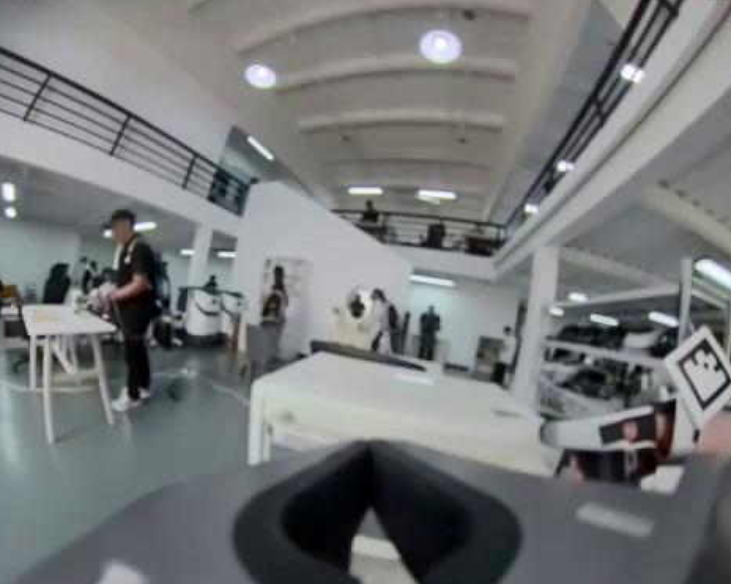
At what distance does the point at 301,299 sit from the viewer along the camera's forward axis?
408.7 cm

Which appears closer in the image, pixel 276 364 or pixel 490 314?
pixel 276 364

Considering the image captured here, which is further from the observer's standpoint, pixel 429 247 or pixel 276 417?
pixel 429 247

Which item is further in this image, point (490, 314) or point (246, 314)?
point (490, 314)

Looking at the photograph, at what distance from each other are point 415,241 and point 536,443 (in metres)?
6.16

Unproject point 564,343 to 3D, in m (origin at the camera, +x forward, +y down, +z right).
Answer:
(1.847, 0.447, 1.925)

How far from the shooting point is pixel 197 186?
371.5 cm

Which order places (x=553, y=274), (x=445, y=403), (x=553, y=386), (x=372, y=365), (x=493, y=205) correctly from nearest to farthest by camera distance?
1. (x=445, y=403)
2. (x=372, y=365)
3. (x=553, y=386)
4. (x=553, y=274)
5. (x=493, y=205)

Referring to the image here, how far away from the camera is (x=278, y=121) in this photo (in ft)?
17.39

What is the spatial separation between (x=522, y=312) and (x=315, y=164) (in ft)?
24.34

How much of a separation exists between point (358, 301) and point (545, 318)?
265.5 centimetres

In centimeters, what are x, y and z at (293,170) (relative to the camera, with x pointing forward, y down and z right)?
(630.4, -347.0, -199.8)

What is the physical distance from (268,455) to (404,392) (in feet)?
0.71

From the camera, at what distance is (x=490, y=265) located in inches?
188.44

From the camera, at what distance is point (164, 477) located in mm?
851

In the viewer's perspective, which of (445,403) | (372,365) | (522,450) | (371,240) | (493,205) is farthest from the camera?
(493,205)

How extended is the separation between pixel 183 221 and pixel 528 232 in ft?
18.49

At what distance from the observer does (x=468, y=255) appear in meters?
4.92

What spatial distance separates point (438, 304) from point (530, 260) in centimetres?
298.5

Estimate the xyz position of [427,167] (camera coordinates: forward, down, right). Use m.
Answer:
(6.746, -3.791, 1.851)

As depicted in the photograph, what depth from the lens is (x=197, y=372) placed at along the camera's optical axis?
250.4 cm

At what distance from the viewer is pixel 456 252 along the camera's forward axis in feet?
16.54

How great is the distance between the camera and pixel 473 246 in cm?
526.0
